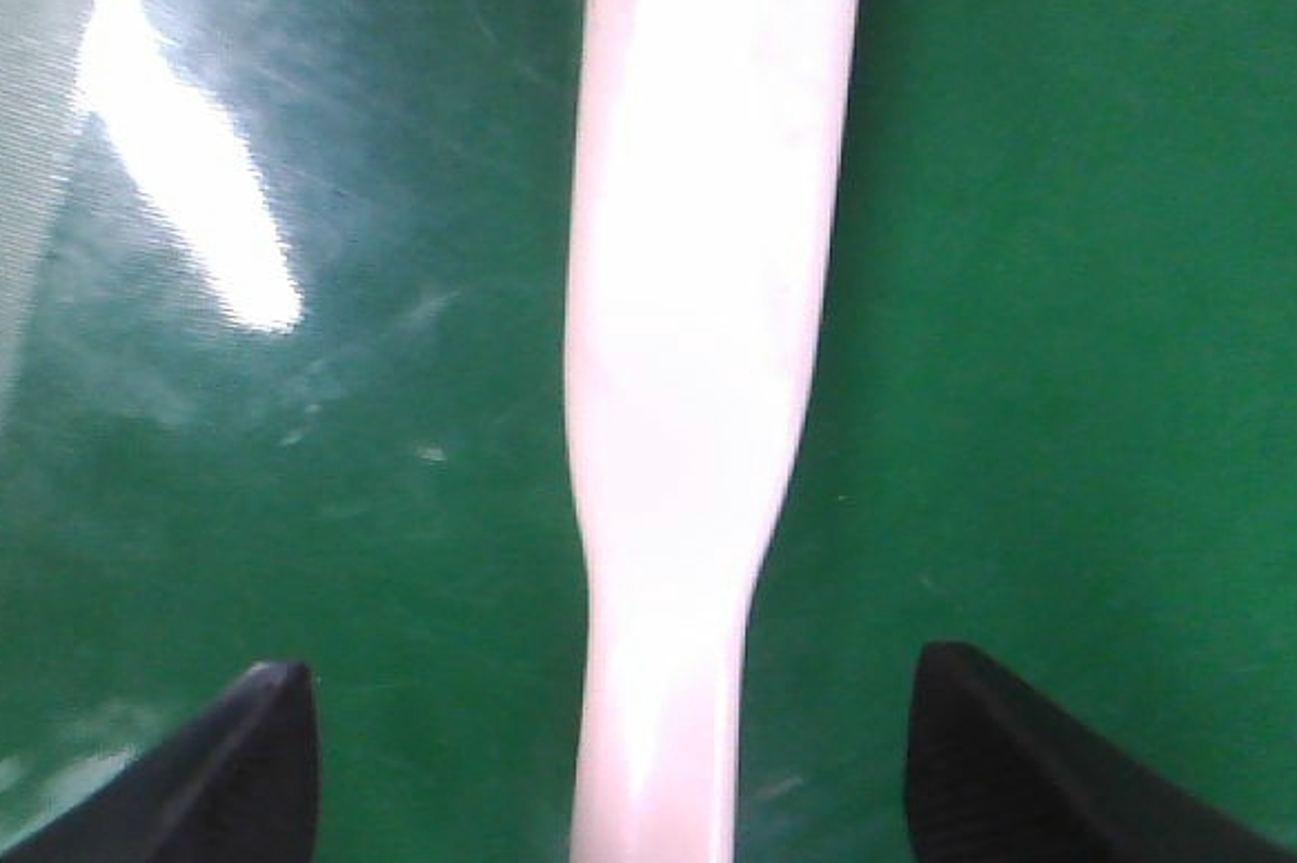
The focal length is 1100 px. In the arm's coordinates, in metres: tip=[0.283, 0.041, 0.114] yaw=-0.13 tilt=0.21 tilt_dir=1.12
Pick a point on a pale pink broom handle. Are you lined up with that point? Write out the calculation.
Pale pink broom handle: at (713, 58)
Spot straight below the gripper: (582, 597)
Gap right in the image: about 0.017 m
Gap up in the image: about 0.081 m
Image right, in the arm's axes = (cos(yaw), sin(yaw)) = (cos(-0.13), sin(-0.13)) = (0.992, -0.130)
Image up, in the arm's axes = (-sin(yaw), cos(yaw)) = (0.130, 0.992)
Move = gap right * image right + gap up * image up = 0.017 * (0.992, -0.130) + 0.081 * (0.130, 0.992) = (0.027, 0.078) m
Target = tip + move = (0.283, 0.041) + (0.027, 0.078) = (0.310, 0.119) m
Distance to move = sqrt(0.027^2 + 0.078^2) = 0.083 m
Lined up (within 0.02 m)? 0.083 >= 0.02, so no
